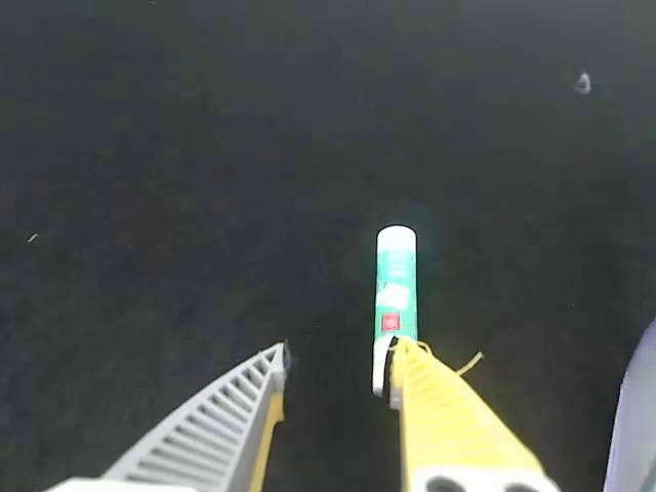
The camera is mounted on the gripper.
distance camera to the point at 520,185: 294 mm
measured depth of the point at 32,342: 203 mm
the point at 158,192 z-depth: 252 mm
